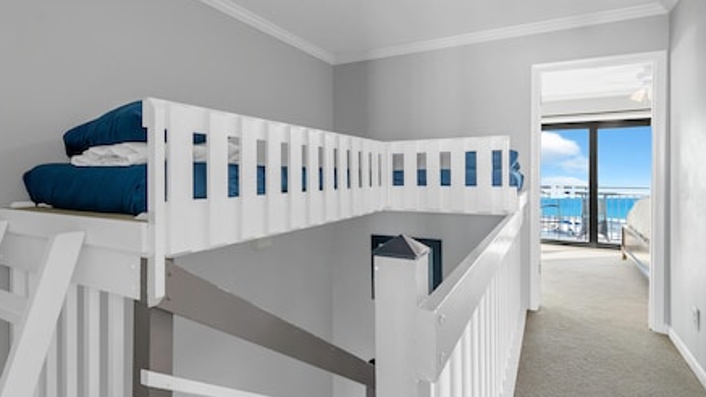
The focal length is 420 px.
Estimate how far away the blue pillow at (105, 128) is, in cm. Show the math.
Edges: (63, 136), (142, 121)
Real size ≈ 26.4 cm
Apparent size = √((142 - 63)² + (136 - 121)²) = 80 px
Distance = focal length · real size / apparent size = 420 · 26.4 / 80 = 138.6 cm
